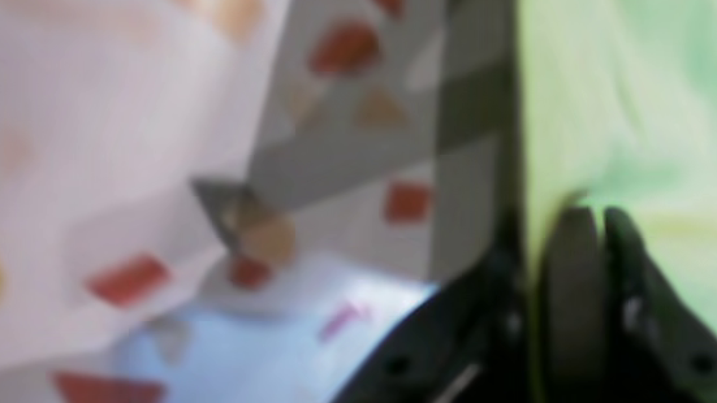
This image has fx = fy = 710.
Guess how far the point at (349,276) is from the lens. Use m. 0.131 meters.
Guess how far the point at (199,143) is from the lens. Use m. 0.120 meters.
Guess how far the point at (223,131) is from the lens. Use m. 0.121 meters.
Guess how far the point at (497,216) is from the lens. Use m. 0.138 meters.
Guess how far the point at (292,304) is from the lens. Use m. 0.128 meters.
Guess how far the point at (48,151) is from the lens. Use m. 0.114 meters.
